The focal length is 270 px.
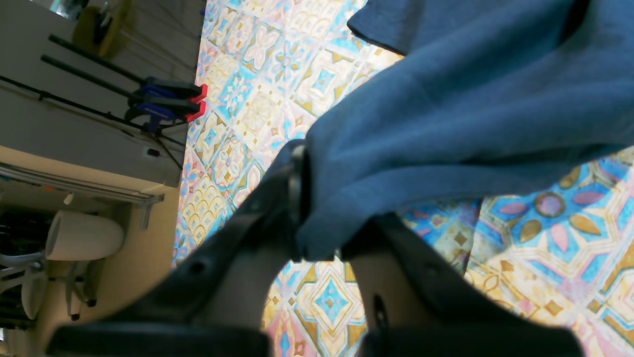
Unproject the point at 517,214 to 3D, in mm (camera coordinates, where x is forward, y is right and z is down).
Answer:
(190, 145, 26)

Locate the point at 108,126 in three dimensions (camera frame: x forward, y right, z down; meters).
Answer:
(1.791, -1.375, -0.340)

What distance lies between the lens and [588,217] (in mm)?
168

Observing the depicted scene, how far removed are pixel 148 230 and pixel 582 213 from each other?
2469 mm

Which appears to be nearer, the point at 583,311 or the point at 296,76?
the point at 583,311

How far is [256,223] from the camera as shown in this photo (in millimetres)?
78

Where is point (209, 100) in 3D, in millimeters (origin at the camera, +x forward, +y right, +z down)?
(544, -215, -157)

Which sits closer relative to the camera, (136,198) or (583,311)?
(583,311)

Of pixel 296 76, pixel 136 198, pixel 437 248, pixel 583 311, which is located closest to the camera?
pixel 583 311

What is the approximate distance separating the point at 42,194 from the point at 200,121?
2575mm

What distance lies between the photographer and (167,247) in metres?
1.847

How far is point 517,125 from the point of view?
12.5 cm

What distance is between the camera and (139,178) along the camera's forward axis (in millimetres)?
1887

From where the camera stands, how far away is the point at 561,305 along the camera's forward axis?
0.165 meters

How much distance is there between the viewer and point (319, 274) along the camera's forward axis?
28.1 cm

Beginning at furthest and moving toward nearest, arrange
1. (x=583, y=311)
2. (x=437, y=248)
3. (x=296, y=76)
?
(x=296, y=76), (x=437, y=248), (x=583, y=311)

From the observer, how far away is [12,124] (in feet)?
4.895

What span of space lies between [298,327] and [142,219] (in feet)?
7.936

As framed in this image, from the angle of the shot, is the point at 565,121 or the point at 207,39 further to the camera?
the point at 207,39

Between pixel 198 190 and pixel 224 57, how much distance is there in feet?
0.907

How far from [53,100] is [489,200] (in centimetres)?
227.4

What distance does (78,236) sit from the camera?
217.9cm

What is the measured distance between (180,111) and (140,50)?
1946mm
